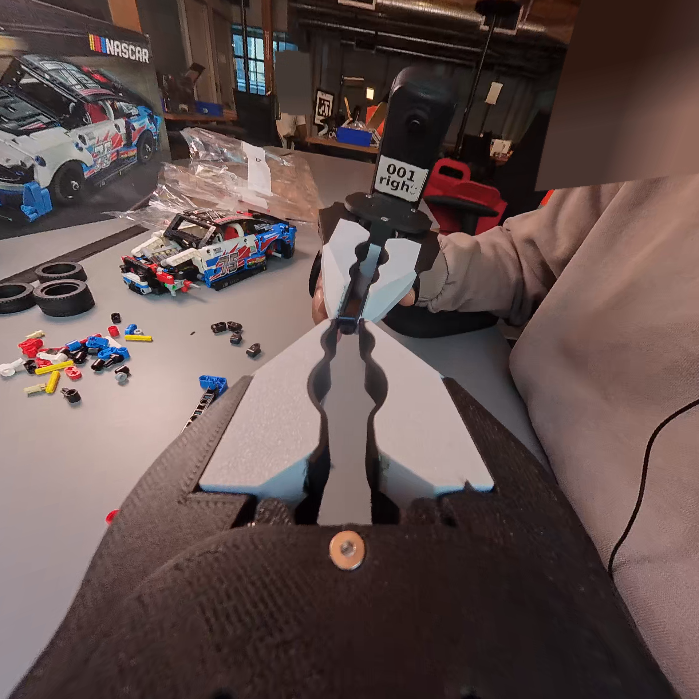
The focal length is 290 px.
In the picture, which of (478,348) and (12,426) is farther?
(478,348)

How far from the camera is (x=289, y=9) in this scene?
4.91 meters

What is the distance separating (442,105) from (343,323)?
0.16 metres

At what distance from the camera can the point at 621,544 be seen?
17.0cm

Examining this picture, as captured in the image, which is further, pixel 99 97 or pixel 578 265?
pixel 99 97

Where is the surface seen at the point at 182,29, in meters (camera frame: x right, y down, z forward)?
(-2.617, -5.003, 4.587)

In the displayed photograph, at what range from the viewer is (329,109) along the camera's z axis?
291.9 cm

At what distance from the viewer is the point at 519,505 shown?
0.06 metres

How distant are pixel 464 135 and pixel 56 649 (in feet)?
17.45

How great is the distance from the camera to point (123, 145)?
0.50m

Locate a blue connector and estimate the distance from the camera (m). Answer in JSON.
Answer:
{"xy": [213, 382], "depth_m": 0.233}

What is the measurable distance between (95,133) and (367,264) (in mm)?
540

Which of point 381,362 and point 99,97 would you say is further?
point 99,97

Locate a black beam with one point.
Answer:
(204,401)

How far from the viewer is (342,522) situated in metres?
0.18

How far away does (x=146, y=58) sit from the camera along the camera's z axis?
0.49m

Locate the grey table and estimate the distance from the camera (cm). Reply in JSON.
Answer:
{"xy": [113, 435], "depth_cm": 20.9}

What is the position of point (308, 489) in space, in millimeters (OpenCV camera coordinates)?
(-10, 35, 73)

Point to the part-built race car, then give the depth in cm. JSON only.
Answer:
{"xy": [212, 253], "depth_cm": 37.3}

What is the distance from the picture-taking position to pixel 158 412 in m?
0.23

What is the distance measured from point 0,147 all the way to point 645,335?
71.6 cm
